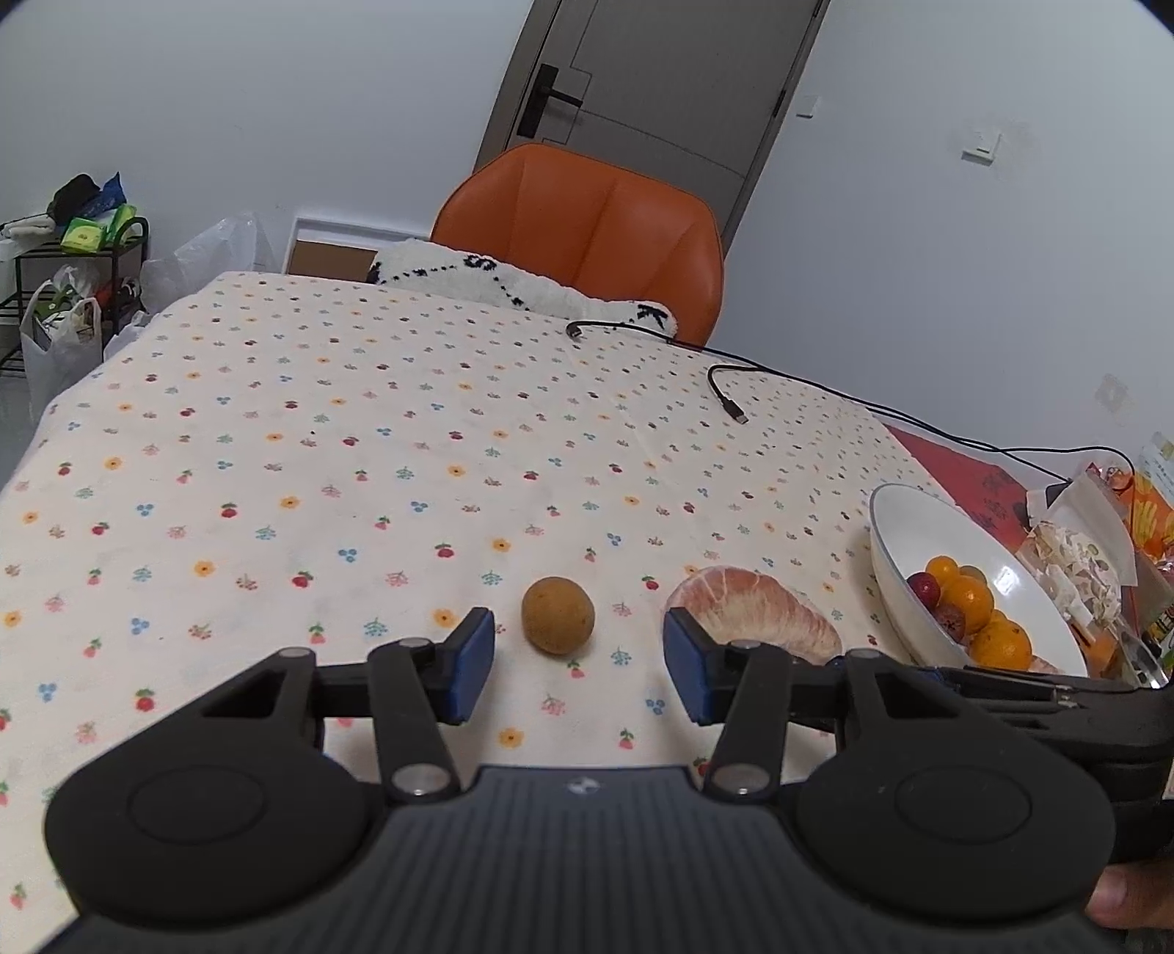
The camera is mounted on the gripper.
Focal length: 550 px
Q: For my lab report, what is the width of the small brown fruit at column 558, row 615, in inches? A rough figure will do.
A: Something like 1 inch.
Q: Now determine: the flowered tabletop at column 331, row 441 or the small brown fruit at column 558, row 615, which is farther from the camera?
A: The flowered tabletop, I'd say.
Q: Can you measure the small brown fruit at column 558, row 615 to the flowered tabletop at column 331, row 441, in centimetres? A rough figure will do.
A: Looks like 14 centimetres.
